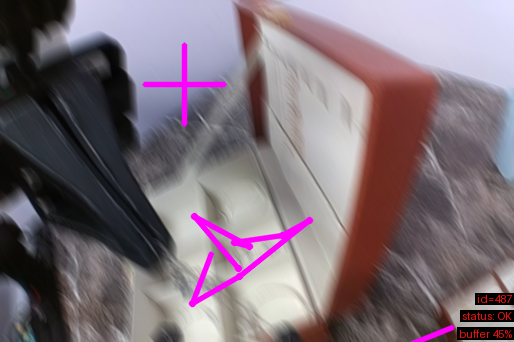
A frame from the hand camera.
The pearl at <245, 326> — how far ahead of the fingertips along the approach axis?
Roughly 119 millimeters.

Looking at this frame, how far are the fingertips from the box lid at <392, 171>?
Roughly 87 millimeters.

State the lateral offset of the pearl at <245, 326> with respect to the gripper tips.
Right by 16 millimeters.

